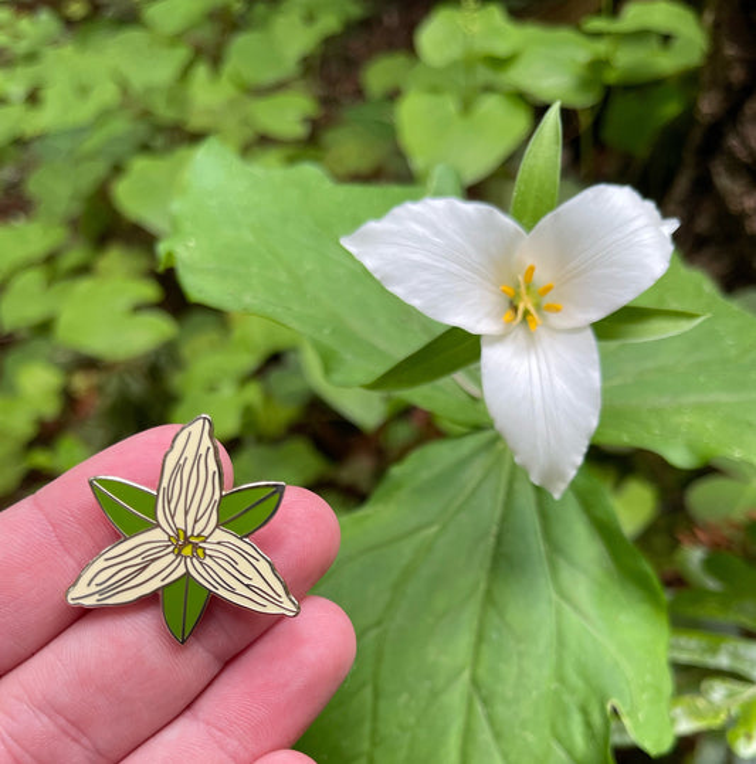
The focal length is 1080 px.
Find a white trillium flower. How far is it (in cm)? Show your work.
Position in the image: (525, 304)
Edge pixels: (440, 199), (599, 408)
Apparent size = sqrt((599 - 440)^2 + (408 - 199)^2) = 263 px
Real size ≈ 5.1 cm
Depth = focal length * real size / apparent size = 1080 * 5.1 / 263 = 20.9 cm
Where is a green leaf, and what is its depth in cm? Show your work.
Position in the image: (491, 620)
Edge pixels: (332, 569), (667, 676)
Apparent size = sqrt((667 - 332)^2 + (676 - 569)^2) = 352 px
Real size ≈ 7.7 cm
Depth = focal length * real size / apparent size = 1080 * 7.7 / 352 = 23.6 cm
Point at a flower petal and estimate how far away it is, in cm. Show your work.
Position in the image: (443, 258)
Edge pixels: (355, 231), (509, 281)
Apparent size = sqrt((509 - 355)^2 + (281 - 231)^2) = 162 px
Real size ≈ 3.1 cm
Depth = focal length * real size / apparent size = 1080 * 3.1 / 162 = 20.7 cm
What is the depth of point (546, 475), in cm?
20.2
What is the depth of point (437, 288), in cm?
20.6
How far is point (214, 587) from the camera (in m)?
0.209
